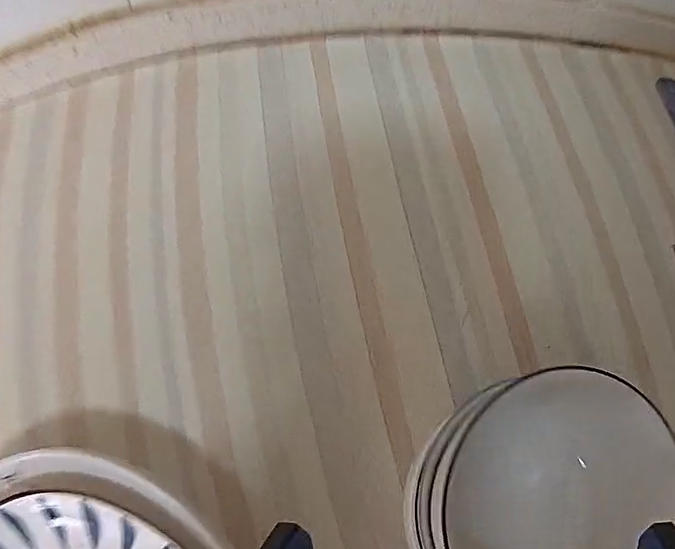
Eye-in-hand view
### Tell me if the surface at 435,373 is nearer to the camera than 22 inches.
Yes

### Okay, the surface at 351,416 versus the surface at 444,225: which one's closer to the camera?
Looks like the surface at 351,416.

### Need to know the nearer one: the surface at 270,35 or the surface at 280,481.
The surface at 280,481 is in front.

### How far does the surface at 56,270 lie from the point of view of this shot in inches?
The surface at 56,270 sits about 12.4 inches away.

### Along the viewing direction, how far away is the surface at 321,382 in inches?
12.0 inches.

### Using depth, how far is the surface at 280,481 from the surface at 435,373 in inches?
Somewhere around 4.4 inches.

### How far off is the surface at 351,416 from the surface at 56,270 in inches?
Best guess: 8.5 inches.

